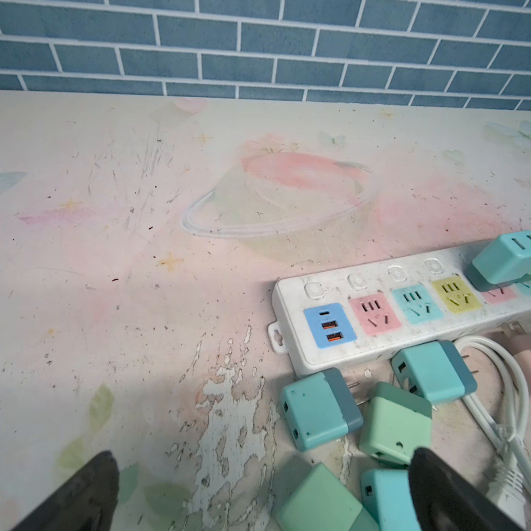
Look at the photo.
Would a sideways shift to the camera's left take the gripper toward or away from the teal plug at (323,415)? away from
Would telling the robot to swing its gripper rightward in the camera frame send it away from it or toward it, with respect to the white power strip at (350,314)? toward it
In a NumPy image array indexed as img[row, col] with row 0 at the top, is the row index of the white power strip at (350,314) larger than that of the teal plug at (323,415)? no
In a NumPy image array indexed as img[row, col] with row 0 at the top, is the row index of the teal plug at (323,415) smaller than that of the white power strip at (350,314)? no
